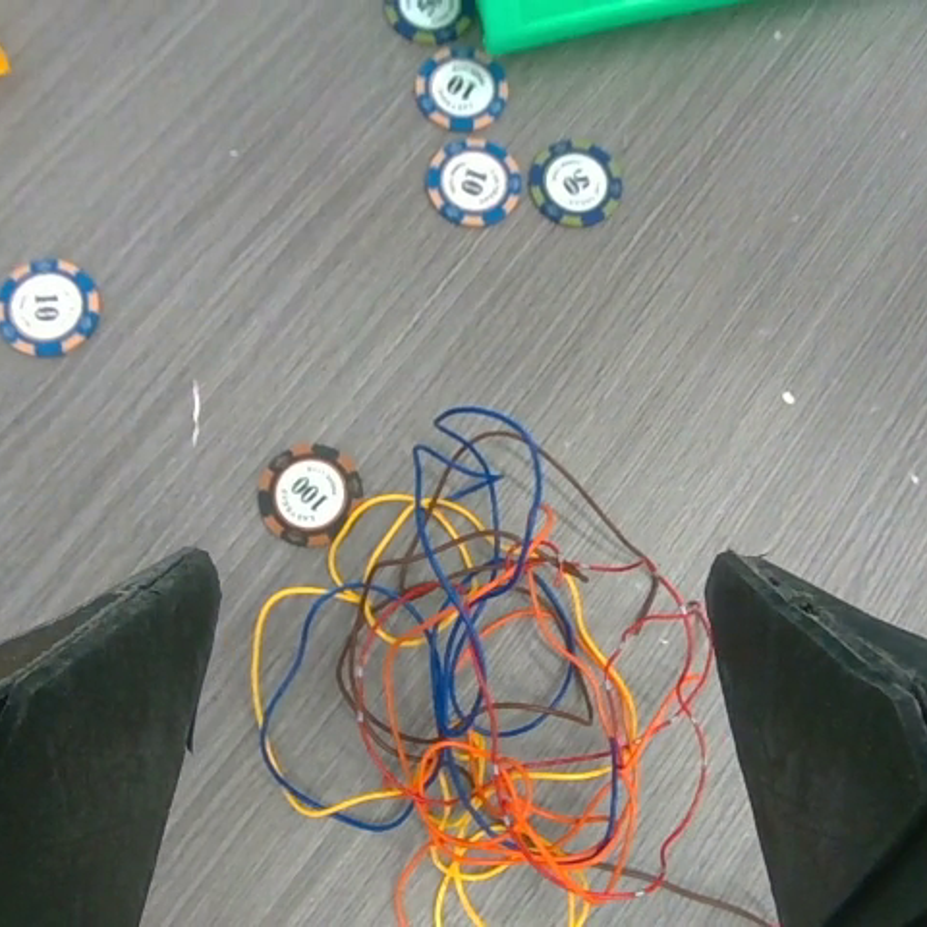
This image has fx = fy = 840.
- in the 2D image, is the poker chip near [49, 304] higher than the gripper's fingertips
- yes
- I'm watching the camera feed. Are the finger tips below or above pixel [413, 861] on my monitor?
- above
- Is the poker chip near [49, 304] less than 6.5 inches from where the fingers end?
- no
